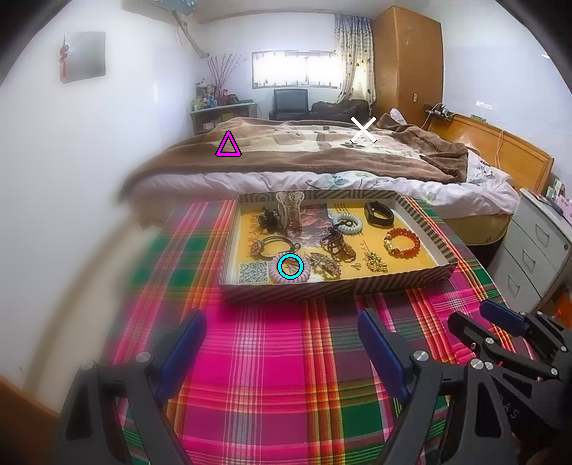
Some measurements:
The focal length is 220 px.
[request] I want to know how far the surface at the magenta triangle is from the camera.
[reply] 89.9 cm.
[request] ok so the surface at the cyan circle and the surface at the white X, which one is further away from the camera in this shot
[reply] The surface at the white X.
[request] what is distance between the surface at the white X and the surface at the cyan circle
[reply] 193.7 cm.
